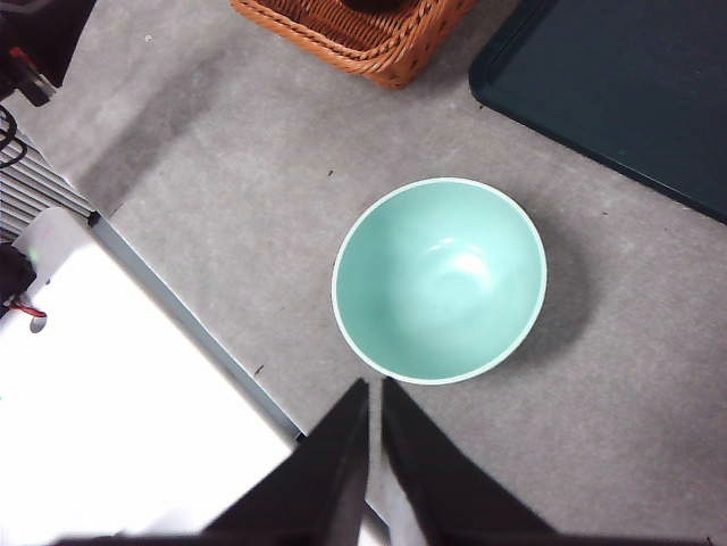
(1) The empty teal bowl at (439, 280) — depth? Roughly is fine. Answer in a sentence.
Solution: The empty teal bowl at (439, 280) appears at a camera distance of 33 cm.
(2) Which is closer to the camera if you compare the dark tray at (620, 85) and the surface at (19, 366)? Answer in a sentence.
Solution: Between the dark tray at (620, 85) and the surface at (19, 366), the lens is nearest to the dark tray at (620, 85).
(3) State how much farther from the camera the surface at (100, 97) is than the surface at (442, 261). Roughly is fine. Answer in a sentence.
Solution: The distance from the camera to the surface at (100, 97) minus the distance to the surface at (442, 261) comes out to 20 cm.
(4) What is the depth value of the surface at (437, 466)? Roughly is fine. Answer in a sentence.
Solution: In this image, the depth of the surface at (437, 466) is roughly 8 cm.
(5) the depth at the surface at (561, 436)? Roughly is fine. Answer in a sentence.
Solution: The distance from the camera to the surface at (561, 436) is 28 cm.
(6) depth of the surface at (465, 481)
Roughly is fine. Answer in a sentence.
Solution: The range from the camera to the surface at (465, 481) is 8 cm.
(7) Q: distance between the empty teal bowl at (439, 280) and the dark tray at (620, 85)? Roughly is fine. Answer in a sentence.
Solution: The distance from the empty teal bowl at (439, 280) to the dark tray at (620, 85) is 17 cm.
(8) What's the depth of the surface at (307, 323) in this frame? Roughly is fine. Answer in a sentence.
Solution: From the viewpoint of this photo, the surface at (307, 323) is 36 cm away.
